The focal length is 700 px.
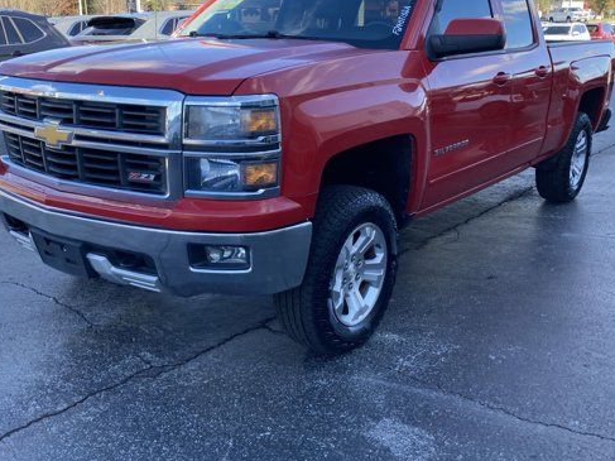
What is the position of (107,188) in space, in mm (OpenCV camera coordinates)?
(-901, -188, 3111)

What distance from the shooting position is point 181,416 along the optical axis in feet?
10.1

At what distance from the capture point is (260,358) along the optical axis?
3626 millimetres

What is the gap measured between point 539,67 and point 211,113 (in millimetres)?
3276

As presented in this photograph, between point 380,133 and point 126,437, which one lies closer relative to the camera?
point 126,437

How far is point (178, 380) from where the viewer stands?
133 inches

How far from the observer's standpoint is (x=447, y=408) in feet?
10.5

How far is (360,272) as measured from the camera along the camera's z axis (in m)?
3.74

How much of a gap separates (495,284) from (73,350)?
8.90ft

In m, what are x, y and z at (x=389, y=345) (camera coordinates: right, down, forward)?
(0.44, 0.62, 3.80)

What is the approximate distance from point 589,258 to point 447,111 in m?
1.97

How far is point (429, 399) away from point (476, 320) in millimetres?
996

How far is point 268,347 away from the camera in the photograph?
3741 mm

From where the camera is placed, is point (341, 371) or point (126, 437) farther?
point (341, 371)

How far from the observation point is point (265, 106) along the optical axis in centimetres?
285

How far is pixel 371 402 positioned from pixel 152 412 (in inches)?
39.5

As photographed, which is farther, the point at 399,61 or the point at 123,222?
the point at 399,61

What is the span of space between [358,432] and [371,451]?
141 millimetres

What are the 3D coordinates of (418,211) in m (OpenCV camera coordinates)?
(0.65, -0.11, 4.12)

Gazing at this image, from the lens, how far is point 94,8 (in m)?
66.9

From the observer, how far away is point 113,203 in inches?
120
